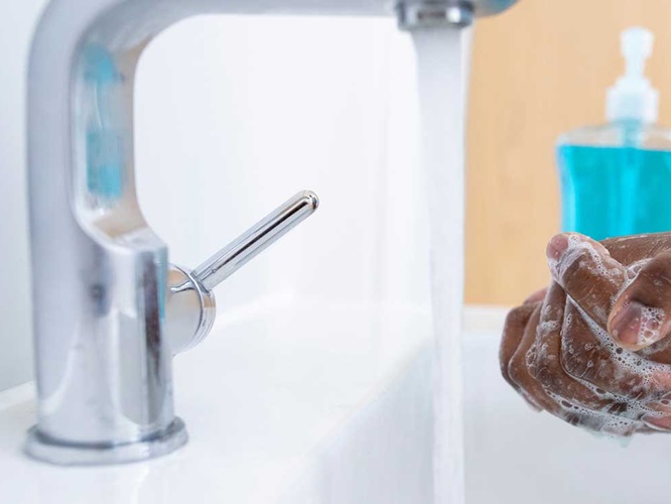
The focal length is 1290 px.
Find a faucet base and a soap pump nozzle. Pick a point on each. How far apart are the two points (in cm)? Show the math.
Faucet base: pixel (105, 451), depth ≈ 39.9 cm
Soap pump nozzle: pixel (634, 81), depth ≈ 86.5 cm
Offset across the image ≈ 27.3 cm
Depth offset = 86.5 - 39.9 = 46.6 cm
Distance = √(offset across the image² + depth offset²) = √(27.3² + 46.6²) = 54.0 cm
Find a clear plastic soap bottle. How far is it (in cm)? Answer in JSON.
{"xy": [629, 160], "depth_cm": 89.4}
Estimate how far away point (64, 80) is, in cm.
37.8
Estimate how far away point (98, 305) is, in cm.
38.8
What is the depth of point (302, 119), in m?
0.72
